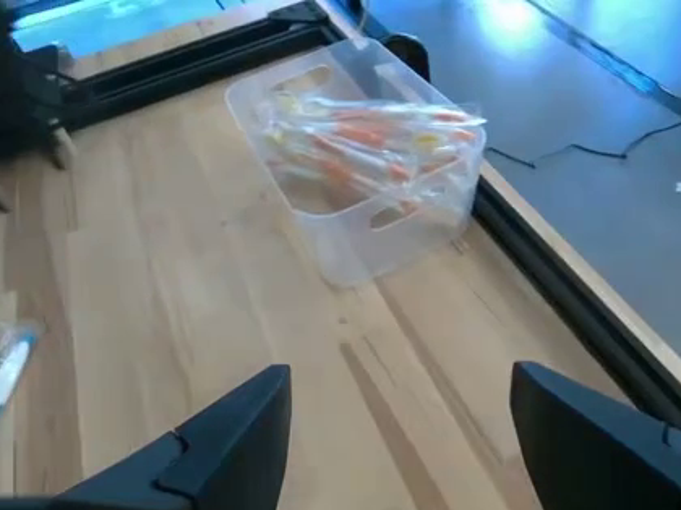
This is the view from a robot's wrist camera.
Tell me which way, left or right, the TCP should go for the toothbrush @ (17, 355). I'd say left.
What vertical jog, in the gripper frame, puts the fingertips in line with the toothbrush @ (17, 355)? Move 12.3 cm down.
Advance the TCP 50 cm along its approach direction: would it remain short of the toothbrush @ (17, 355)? no
